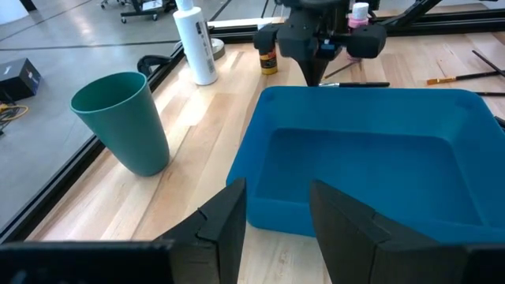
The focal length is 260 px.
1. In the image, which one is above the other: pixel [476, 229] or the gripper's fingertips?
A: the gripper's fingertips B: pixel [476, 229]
A
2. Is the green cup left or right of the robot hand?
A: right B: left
B
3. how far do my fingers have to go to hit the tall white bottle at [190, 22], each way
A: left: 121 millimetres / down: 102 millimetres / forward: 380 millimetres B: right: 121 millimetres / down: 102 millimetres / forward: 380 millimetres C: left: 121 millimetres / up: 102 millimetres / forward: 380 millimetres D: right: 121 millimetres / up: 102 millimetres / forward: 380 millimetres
C
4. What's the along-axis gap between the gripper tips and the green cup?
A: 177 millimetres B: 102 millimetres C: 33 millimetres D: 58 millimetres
A
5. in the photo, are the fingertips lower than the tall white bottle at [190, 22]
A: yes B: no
A
